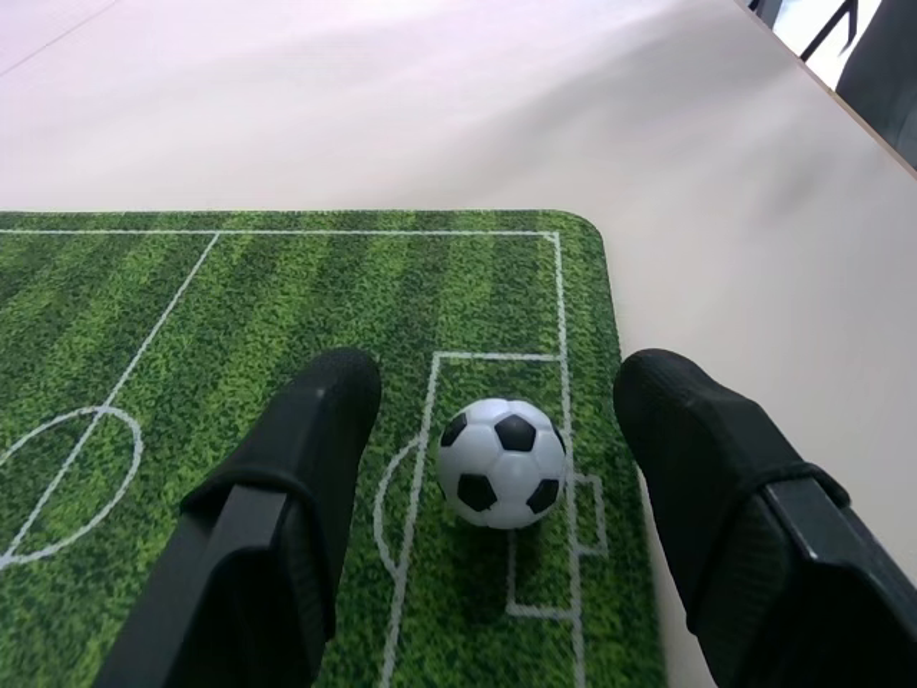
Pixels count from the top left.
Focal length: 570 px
- the soccer ball at pixel (499, 465) physical width: 0.9 inches
